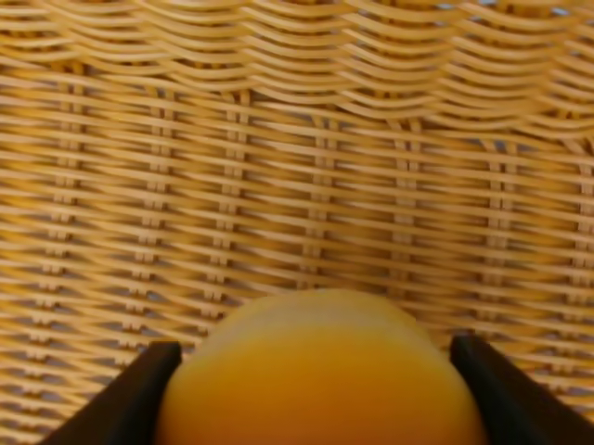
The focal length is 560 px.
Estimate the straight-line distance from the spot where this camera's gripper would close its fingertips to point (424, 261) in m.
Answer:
0.065

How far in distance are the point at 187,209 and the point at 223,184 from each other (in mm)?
13

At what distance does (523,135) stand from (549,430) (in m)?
0.096

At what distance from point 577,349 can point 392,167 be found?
0.079 metres

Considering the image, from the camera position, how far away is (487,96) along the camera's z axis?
0.159 metres

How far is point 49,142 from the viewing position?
0.167 meters

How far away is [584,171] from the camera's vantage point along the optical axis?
0.164 m

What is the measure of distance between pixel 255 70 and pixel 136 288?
7.5cm

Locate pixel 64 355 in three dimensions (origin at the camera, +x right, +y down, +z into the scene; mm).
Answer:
(-72, 41, 177)

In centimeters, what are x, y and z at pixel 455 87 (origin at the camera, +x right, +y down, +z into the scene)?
(4.5, -3.9, 15.7)

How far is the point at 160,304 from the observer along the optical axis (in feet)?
0.567

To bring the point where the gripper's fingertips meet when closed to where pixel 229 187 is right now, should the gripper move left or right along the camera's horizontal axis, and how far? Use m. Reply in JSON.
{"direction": "left", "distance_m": 0.024}

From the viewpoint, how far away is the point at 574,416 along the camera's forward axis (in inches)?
3.80

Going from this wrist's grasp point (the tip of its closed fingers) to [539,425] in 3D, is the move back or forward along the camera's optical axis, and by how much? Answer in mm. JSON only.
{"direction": "back", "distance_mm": 22}

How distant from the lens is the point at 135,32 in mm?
157

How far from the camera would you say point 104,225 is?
0.559ft

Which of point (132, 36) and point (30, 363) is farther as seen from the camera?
point (30, 363)

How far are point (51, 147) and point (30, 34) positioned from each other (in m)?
0.032

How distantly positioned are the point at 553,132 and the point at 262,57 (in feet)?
0.284

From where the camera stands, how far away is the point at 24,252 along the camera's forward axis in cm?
17.2

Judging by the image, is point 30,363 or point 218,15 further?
point 30,363

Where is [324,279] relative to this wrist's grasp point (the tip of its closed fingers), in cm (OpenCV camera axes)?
(0.4, -1.4, 5.1)

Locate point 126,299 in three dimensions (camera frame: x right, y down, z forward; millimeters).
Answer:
(-52, 23, 173)

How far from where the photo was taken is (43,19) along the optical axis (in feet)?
0.520
